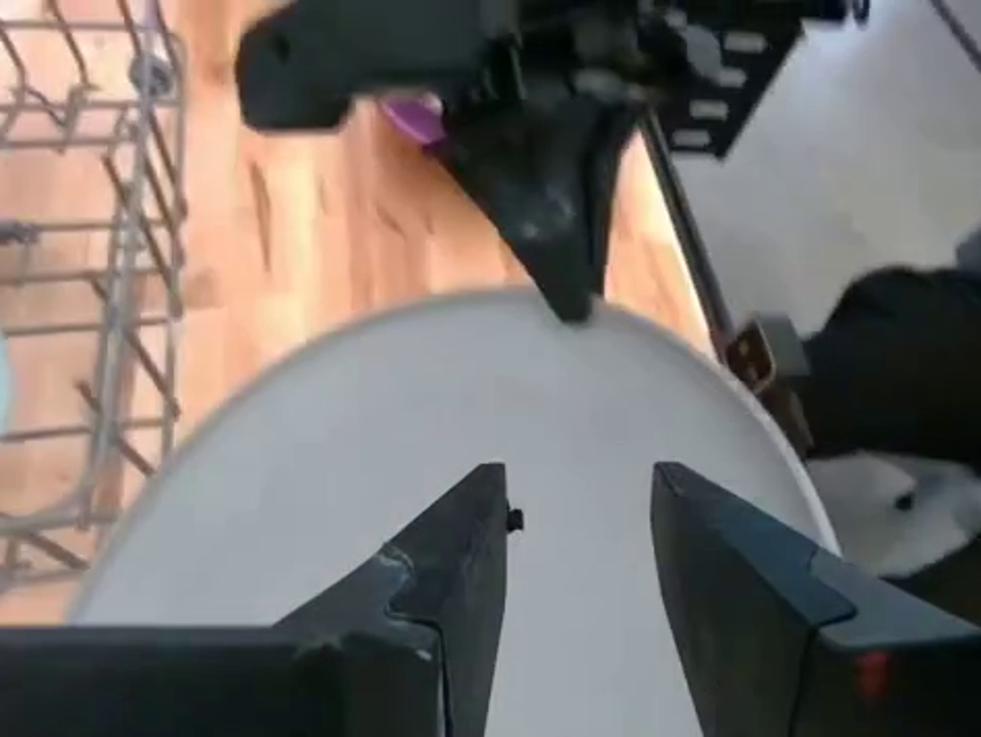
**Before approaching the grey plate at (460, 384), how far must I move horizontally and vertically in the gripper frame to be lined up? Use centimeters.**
3.4 left / 2.9 down

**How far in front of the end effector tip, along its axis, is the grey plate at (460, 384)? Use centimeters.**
13.0

